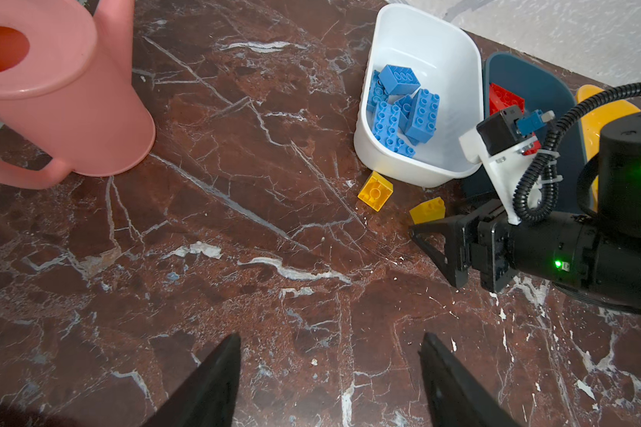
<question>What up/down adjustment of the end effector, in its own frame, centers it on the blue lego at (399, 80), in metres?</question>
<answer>0.068 metres up</answer>
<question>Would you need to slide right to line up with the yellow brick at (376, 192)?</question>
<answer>Yes</answer>
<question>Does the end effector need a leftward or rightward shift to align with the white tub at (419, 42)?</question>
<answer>Right</answer>
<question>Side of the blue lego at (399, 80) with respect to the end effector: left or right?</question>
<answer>Right</answer>
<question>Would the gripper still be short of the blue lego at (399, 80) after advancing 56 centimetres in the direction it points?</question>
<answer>No</answer>
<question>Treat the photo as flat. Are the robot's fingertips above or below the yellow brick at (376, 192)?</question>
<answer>Below</answer>
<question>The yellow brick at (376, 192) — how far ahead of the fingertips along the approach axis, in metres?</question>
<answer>0.231 metres</answer>
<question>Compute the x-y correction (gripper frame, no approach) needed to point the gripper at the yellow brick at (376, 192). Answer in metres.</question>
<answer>0.059 metres right, 0.046 metres down</answer>
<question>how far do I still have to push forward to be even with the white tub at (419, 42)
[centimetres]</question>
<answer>40.5 centimetres</answer>
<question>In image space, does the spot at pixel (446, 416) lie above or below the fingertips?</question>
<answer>Below</answer>
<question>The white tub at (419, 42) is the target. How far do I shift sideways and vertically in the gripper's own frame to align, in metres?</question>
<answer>0.143 metres right, 0.116 metres up</answer>
